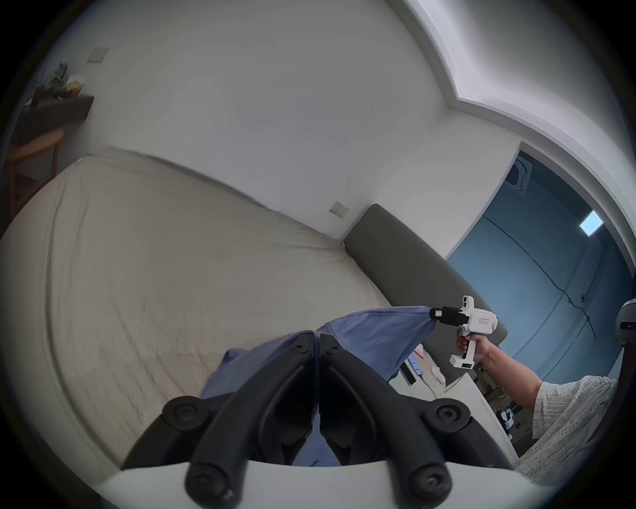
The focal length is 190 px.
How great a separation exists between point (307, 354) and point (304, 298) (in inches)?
25.47

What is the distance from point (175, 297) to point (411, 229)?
1.511 metres

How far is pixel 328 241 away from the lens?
151.7 cm

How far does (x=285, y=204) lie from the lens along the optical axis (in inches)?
51.81

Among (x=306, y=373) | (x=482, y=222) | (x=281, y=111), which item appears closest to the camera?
(x=306, y=373)

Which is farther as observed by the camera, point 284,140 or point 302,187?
point 302,187

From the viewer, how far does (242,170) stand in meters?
1.027

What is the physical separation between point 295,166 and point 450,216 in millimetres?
1168

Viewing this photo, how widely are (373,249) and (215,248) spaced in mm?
1216

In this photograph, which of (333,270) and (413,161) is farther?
(413,161)

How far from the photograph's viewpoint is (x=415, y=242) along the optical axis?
124.1 cm

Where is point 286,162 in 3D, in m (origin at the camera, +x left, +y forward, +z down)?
(0.201, 1.112, -0.597)

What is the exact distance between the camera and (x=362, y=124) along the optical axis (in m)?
1.116

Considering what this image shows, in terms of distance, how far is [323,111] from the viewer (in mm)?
966

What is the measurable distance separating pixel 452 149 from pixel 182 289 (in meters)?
1.974

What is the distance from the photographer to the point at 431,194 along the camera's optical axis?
129.3 centimetres

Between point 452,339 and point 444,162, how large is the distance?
4.479ft

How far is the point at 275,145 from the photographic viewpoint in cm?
100.9

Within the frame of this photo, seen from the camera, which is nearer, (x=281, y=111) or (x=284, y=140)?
(x=281, y=111)

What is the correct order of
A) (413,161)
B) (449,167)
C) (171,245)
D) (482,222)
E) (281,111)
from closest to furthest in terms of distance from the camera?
(171,245) < (281,111) < (449,167) < (413,161) < (482,222)

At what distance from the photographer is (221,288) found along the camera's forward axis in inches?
19.35

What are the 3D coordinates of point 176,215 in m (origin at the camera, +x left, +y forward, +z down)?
(0.527, 0.565, -0.146)

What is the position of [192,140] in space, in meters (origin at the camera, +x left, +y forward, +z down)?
(0.694, 0.768, -0.636)
